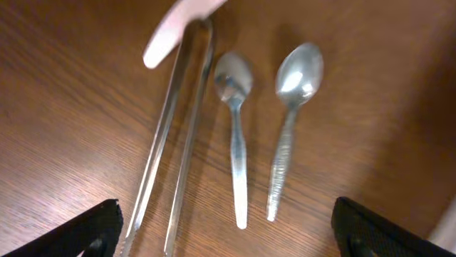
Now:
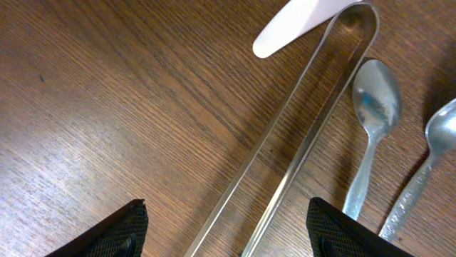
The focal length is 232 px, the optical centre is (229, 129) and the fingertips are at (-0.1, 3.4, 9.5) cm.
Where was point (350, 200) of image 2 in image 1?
[235, 156]
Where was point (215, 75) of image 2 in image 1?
[126, 87]
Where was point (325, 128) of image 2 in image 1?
[202, 106]
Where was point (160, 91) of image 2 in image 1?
[91, 106]
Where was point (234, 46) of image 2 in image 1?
[134, 64]
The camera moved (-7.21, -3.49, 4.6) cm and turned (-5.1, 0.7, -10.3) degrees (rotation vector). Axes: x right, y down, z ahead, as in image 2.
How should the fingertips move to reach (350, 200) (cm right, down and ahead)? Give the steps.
Match in image 1: (235, 156)
Lens distortion: small
With the camera's turn undone = (235, 156) rotated by (5.1, -0.7, 10.3) degrees = (229, 136)
Shift in x = 229 - 350 = -121 px
Pixels from centre = 229 - 229 = 0 px
Depth = (focal length * move right - pixels from centre * move ahead) / shift = (232 * (-7.21) - 0 * 4.6) / (-121) = (-1672.72 - 0) / (-121) = -1672.72 / (-121) = 13.8 cm
Right of the camera = (x - centre x) * depth / focal length = (350 - 229) * 13.8 / 232 = 7.2 cm
Down from the camera = (y - centre y) * depth / focal length = (200 - 129) * 13.8 / 232 = 4.2 cm
From the fingertips = (right, down, depth) - fingertips = (7.2, 4.2, 13.8) - (-0.1, 3.4, 9.5) = (7.3, 0.8, 4.3) cm
Between the fingers? no
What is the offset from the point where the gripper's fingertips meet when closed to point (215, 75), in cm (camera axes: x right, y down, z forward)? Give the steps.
Match in image 1: (126, 87)
Lens distortion: small
With the camera's turn undone = (126, 87) rotated by (5.1, -0.7, 10.3) degrees = (131, 46)
Shift in x = 131 - 215 = -84 px
Pixels from centre = 131 - 229 = -98 px
Depth = (focal length * move right - pixels from centre * move ahead) / shift = (232 * (-7.21) - (-98) * 4.6) / (-84) = (-1672.72 - (-450.8)) / (-84) = -1221.92 / (-84) = 14.5 cm
Right of the camera = (x - centre x) * depth / focal length = (215 - 229) * 14.5 / 232 = -0.9 cm
Down from the camera = (y - centre y) * depth / focal length = (75 - 129) * 14.5 / 232 = -3.4 cm
From the fingertips = (right, down, depth) - fingertips = (-0.9, -3.4, 14.5) - (-0.1, 3.4, 9.5) = (-0.8, -6.8, 5.0) cm
Between the fingers? no
